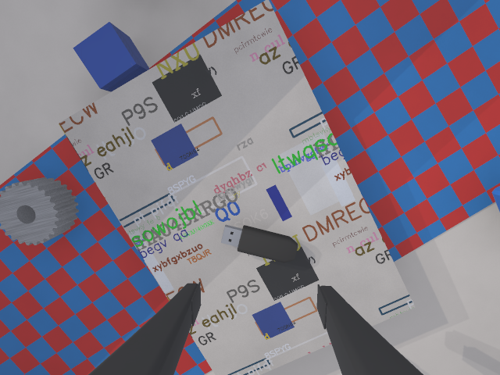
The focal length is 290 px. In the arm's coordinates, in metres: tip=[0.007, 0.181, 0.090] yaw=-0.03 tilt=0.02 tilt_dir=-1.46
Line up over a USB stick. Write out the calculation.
USB stick: at (261, 243)
Where the gripper would land: (258, 255)
Offset right in the picture ≈ 0.002 m
Offset up in the picture ≈ 0.008 m
Picture right, in the arm's axes = (cos(yaw), sin(yaw)) = (cos(-0.03), sin(-0.03)) = (1.000, -0.030)
Picture up, in the arm's axes = (-sin(yaw), cos(yaw)) = (0.030, 1.000)
Move = offset right * picture right + offset up * picture up = 0.002 * (1.000, -0.030) + 0.008 * (0.030, 1.000) = (0.002, 0.008) m
New position = tip + move = (0.007, 0.181) + (0.002, 0.008) = (0.009, 0.189) m
Length of the move = sqrt(0.002^2 + 0.008^2) = 0.008 m
Already lined up (within 0.02 m)? 0.008 < 0.02, so yes
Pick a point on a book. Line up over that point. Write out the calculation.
Book: at (238, 169)
Where the gripper would land: (258, 255)
Offset right in the picture ≈ -0.014 m
Offset up in the picture ≈ 0.056 m
Picture right, in the arm's axes = (cos(yaw), sin(yaw)) = (cos(-0.03), sin(-0.03)) = (1.000, -0.030)
Picture up, in the arm's axes = (-sin(yaw), cos(yaw)) = (0.030, 1.000)
Move = offset right * picture right + offset up * picture up = -0.014 * (1.000, -0.030) + 0.056 * (0.030, 1.000) = (-0.012, 0.056) m
New position = tip + move = (0.007, 0.181) + (-0.012, 0.056) = (-0.005, 0.237) m
Length of the move = sqrt((-0.012)^2 + 0.056^2) = 0.057 m
Already lined up (within 0.02 m)? 0.057 >= 0.02, so no
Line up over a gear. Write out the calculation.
Gear: at (46, 206)
Where the gripper would land: (258, 255)
Offset right in the picture ≈ -0.150 m
Offset up in the picture ≈ 0.030 m
Picture right, in the arm's axes = (cos(yaw), sin(yaw)) = (cos(-0.03), sin(-0.03)) = (1.000, -0.030)
Picture up, in the arm's axes = (-sin(yaw), cos(yaw)) = (0.030, 1.000)
Move = offset right * picture right + offset up * picture up = -0.150 * (1.000, -0.030) + 0.030 * (0.030, 1.000) = (-0.149, 0.034) m
New position = tip + move = (0.007, 0.181) + (-0.149, 0.034) = (-0.142, 0.215) m
Length of the move = sqrt((-0.149)^2 + 0.034^2) = 0.153 m
Already lined up (within 0.02 m)? 0.153 >= 0.02, so no
